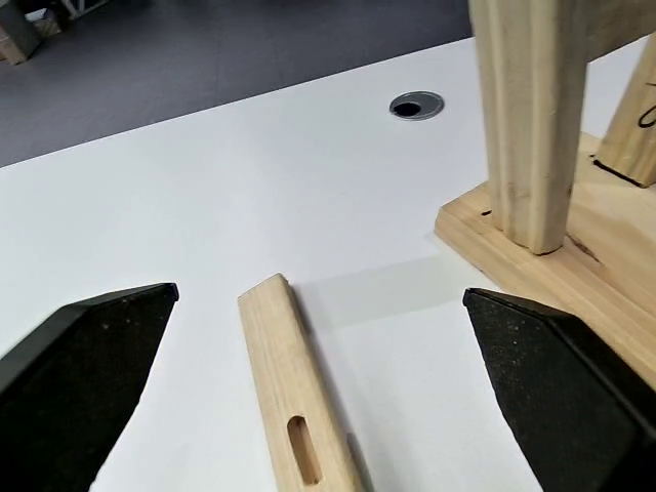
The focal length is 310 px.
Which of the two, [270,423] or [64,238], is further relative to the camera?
[64,238]

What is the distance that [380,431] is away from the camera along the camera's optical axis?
0.17 metres

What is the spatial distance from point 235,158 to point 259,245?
13.2 centimetres

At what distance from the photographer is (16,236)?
320mm

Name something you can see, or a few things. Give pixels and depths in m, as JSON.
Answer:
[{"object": "leg", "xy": [291, 410], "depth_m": 0.160}]

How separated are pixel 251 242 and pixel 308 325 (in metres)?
0.09

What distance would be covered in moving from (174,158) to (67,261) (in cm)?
15.1

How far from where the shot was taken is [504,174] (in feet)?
0.52

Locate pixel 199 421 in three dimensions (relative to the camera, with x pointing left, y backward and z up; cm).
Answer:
(7.5, -18.2, -9.0)

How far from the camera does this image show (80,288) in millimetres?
261

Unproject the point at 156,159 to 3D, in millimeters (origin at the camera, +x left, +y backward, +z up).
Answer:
(197, -357, 126)

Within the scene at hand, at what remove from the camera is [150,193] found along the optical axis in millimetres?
321

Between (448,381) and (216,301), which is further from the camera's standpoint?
(216,301)

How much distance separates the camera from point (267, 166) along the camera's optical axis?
1.028 ft

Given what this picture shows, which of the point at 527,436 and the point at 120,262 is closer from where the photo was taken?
the point at 527,436

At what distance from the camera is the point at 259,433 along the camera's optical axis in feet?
0.57

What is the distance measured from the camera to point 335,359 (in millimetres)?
190

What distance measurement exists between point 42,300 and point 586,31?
38.0 cm
